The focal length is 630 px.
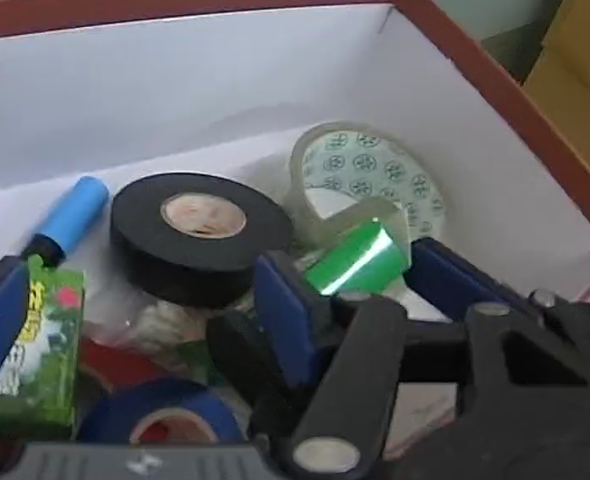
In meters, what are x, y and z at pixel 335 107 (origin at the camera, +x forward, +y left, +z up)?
(0.361, -0.024, 0.075)

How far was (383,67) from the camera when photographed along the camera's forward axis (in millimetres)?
336

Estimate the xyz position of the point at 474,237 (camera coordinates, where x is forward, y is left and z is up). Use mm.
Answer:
(318, -93, -1)

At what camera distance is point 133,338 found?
0.769 ft

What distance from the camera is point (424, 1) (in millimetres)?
310

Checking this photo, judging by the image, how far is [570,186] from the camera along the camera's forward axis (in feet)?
0.901

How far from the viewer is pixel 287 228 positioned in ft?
0.901

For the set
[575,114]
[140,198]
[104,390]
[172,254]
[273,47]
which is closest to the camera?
[104,390]

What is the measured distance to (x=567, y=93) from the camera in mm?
1143

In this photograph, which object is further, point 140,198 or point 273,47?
point 273,47

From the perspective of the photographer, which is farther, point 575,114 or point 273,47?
point 575,114

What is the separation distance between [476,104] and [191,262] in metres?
0.162

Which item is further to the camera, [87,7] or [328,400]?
[87,7]

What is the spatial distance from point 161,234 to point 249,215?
0.043m

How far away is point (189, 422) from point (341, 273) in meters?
0.069

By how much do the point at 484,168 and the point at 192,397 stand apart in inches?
7.30

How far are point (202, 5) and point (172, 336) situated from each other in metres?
0.136

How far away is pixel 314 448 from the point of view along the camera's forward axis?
0.224 ft

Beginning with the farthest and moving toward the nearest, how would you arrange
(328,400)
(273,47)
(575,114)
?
(575,114) > (273,47) > (328,400)

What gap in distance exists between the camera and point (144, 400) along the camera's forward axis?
0.195 meters

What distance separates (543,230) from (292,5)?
0.529 ft

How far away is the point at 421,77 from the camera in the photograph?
32.1 centimetres

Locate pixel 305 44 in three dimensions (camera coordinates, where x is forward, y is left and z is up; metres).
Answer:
(0.309, -0.007, 0.097)
